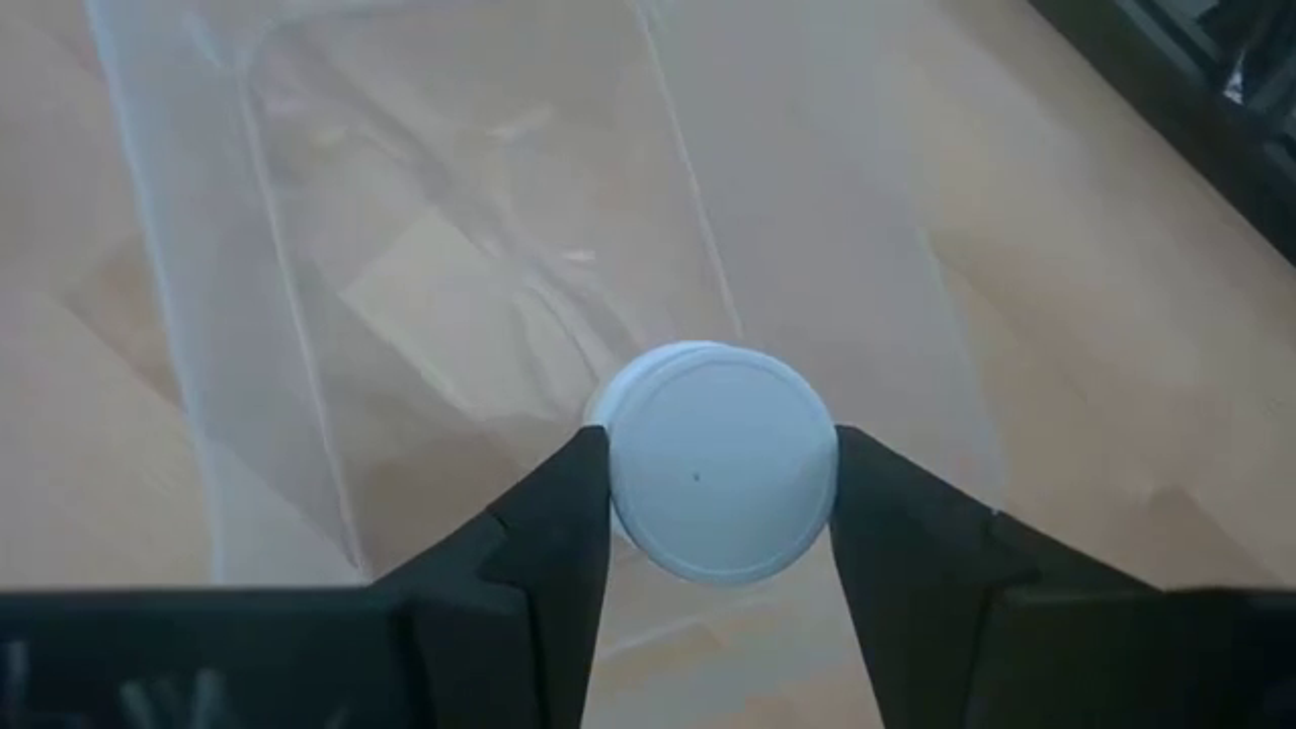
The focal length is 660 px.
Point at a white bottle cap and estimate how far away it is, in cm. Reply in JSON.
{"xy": [713, 416], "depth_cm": 9.7}
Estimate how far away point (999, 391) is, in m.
0.210
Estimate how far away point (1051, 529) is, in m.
0.207
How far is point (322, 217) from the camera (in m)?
0.179
